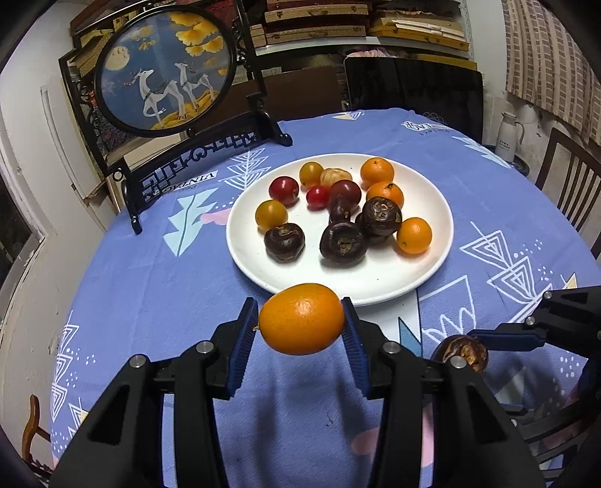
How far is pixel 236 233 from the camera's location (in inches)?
9.65

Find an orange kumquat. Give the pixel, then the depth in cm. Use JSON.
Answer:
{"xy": [302, 319], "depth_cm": 9.2}

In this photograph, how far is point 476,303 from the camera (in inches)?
6.48

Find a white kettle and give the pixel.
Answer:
(507,137)

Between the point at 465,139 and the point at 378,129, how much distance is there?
0.223 metres

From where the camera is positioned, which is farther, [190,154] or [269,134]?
[269,134]

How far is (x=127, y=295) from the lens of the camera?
24.9 cm

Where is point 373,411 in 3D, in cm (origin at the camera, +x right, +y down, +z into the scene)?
(5.5, 11.9, 12.9)

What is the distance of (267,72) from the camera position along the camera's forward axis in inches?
37.08

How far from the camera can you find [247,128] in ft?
1.586

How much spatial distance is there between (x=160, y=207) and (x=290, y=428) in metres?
0.436

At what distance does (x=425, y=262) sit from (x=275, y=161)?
1.127ft

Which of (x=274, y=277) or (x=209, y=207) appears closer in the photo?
(x=274, y=277)

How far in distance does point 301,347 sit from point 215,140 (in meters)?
0.486

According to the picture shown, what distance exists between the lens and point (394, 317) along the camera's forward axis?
180mm

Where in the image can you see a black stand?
(165, 68)

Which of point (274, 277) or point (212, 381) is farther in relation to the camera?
point (274, 277)

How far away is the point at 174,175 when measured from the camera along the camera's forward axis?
427mm

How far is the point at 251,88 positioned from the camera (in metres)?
0.961

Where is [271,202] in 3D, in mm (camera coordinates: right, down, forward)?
(-30, -50, 255)
